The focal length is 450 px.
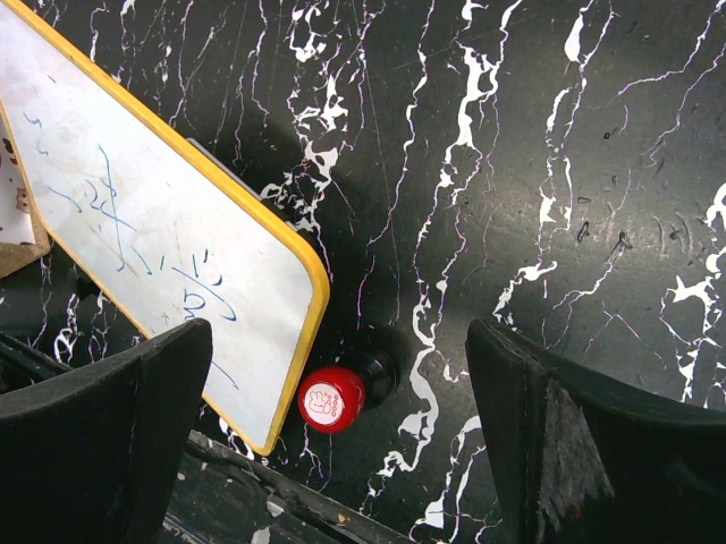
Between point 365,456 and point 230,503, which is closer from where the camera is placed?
point 365,456

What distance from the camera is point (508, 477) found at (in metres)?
0.113

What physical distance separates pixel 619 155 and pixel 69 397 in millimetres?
282

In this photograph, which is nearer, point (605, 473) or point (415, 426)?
point (605, 473)

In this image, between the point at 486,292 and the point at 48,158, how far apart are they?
0.310 meters

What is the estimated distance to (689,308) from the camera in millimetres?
244

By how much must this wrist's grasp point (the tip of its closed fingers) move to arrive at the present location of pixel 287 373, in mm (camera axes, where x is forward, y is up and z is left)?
(84, -34, 32)

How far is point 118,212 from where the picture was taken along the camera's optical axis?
27.1cm

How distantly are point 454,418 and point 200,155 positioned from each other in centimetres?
22.0

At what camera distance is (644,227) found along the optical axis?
251mm

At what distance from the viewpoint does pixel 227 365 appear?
279 mm

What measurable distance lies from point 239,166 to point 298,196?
5.9 cm

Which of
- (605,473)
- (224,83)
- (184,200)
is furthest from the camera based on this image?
(224,83)

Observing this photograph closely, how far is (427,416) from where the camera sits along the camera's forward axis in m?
0.300

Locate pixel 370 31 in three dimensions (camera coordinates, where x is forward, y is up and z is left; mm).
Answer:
(308, 171, -5)

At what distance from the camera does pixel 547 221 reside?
27.0 centimetres

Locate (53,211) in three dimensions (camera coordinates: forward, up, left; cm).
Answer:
(35.1, 5.2, 24.6)

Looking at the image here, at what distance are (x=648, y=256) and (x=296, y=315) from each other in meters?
0.200

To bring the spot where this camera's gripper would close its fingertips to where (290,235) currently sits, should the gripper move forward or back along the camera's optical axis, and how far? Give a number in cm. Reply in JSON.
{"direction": "forward", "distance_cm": 2.7}

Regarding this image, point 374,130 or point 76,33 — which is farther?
point 76,33

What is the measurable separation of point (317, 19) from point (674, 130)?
245 millimetres

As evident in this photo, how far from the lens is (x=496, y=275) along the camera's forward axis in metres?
0.282

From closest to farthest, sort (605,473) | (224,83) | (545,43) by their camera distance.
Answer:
(605,473)
(545,43)
(224,83)

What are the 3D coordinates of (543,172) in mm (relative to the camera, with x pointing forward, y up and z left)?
(270, 63, -109)

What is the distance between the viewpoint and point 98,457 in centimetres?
7.9

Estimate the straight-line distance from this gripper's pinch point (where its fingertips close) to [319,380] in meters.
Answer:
0.105

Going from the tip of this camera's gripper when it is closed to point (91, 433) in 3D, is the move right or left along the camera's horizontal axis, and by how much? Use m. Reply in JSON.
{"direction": "left", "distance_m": 0.040}
